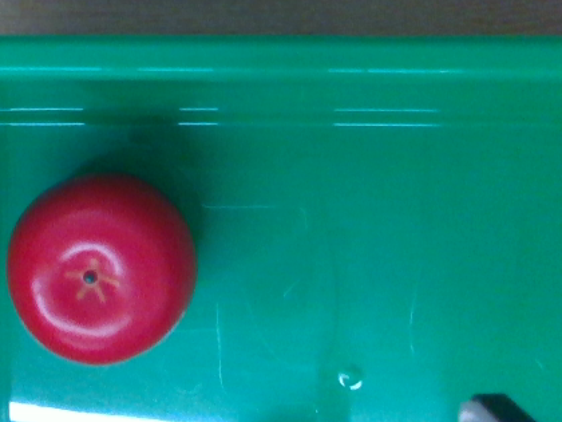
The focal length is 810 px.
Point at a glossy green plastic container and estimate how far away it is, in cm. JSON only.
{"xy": [399, 205], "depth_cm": 36.8}
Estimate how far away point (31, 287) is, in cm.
30.7
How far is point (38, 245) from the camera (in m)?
0.309
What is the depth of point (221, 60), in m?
0.241
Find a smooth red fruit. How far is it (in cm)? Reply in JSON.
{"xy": [102, 252], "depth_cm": 30.5}
